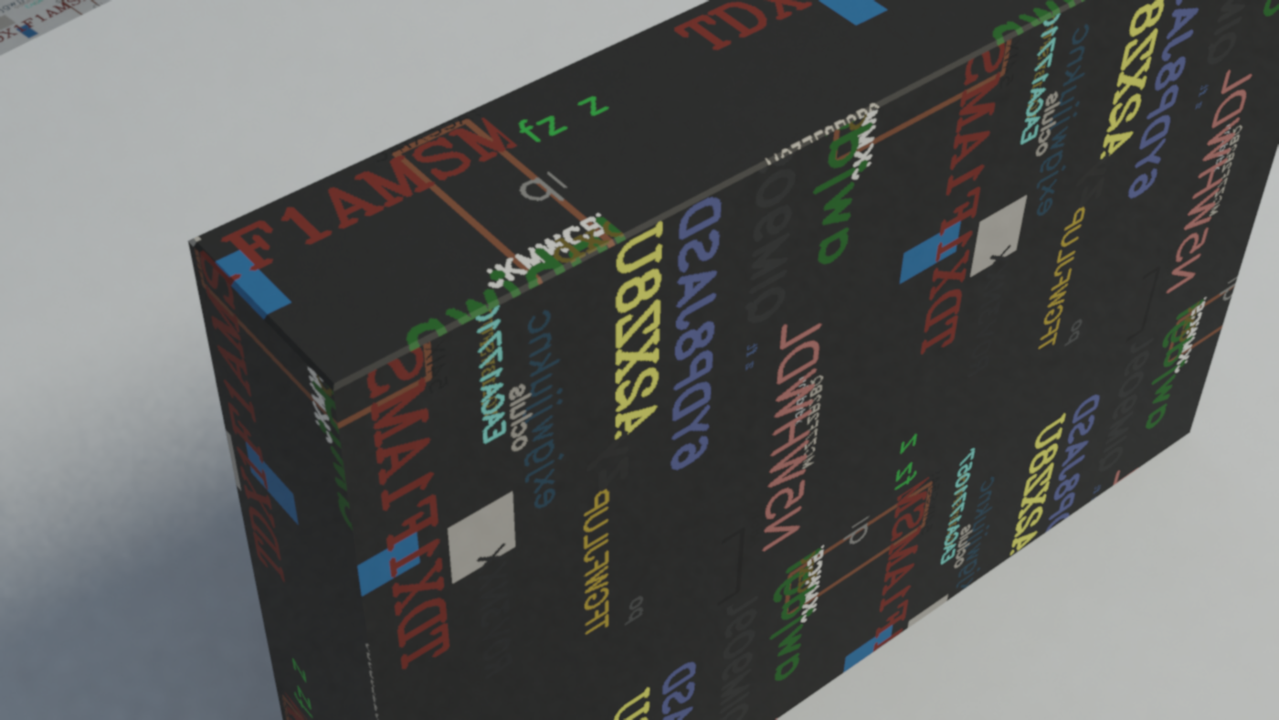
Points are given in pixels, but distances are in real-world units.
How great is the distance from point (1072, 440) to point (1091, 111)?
128mm

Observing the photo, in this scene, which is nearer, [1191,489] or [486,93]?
[1191,489]

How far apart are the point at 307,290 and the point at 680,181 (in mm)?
73

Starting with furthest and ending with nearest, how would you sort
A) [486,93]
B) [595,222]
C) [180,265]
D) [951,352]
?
[486,93], [180,265], [951,352], [595,222]

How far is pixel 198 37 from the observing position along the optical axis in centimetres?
73.3

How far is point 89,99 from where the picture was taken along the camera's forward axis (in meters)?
0.705

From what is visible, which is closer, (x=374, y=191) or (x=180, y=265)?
(x=374, y=191)

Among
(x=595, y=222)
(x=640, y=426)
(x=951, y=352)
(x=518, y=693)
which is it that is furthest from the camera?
(x=951, y=352)

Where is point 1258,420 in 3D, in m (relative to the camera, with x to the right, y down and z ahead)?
(0.189, 0.019, 0.599)

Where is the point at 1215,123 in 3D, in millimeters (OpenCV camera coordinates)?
(142, -58, 484)

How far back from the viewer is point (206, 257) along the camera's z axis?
0.350 m

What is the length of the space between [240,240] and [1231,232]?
291 millimetres

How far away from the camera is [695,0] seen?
2.475ft

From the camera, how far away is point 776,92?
0.385 meters

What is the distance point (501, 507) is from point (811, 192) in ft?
0.284

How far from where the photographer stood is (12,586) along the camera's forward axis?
0.547m

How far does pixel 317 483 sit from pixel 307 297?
36mm

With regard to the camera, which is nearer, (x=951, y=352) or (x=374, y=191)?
(x=374, y=191)

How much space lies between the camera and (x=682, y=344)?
15.22 inches

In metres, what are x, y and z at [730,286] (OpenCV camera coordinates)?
(0.018, -0.014, 0.386)

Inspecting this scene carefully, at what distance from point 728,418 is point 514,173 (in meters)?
0.079

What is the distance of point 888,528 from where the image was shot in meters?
0.495

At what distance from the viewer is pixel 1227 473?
1.913ft
